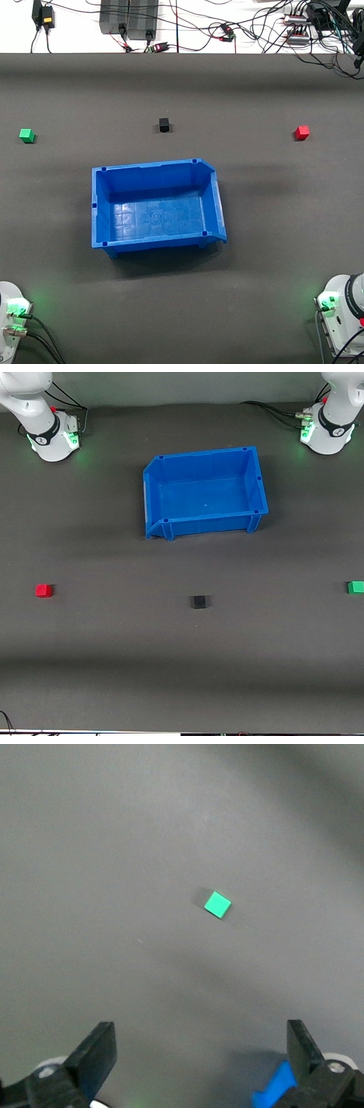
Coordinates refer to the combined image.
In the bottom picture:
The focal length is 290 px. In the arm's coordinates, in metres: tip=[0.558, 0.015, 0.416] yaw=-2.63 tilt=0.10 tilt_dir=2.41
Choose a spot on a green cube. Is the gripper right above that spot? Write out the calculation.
Green cube: pixel (218, 904)
Going straight down, the gripper lands at: (208, 922)
Error right in the image ≈ 0.020 m
Error up in the image ≈ 0.036 m
Image right, in the arm's axes = (cos(yaw), sin(yaw)) = (cos(-2.63), sin(-2.63)) = (-0.872, -0.490)
Image up, in the arm's axes = (-sin(yaw), cos(yaw)) = (0.490, -0.872)
Move = error right × image right + error up × image up = 0.020 × (-0.872, -0.490) + 0.036 × (0.490, -0.872) = (0.000, -0.041) m
Target = tip + move = (0.558, 0.015) + (0.000, -0.041) = (0.558, -0.026) m
Length of the move = √(0.000² + (-0.041)²) = 0.041 m
Lined up (within 0.02 m)? 0.041 ≥ 0.02, so no
